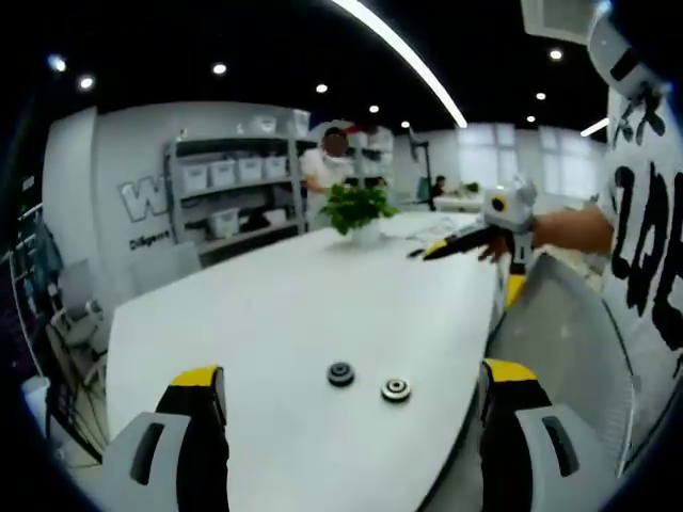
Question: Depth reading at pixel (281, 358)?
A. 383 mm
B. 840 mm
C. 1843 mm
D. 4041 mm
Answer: A

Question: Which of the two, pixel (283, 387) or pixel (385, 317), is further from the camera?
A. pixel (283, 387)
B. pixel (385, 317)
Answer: B

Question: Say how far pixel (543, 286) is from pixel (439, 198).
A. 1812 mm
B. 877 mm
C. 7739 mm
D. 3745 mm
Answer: D

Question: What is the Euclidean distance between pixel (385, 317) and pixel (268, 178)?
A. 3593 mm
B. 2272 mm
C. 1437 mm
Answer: B

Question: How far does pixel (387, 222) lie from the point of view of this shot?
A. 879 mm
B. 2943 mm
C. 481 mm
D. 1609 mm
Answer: D

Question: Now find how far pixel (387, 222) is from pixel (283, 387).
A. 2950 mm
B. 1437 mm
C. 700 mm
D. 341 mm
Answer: B

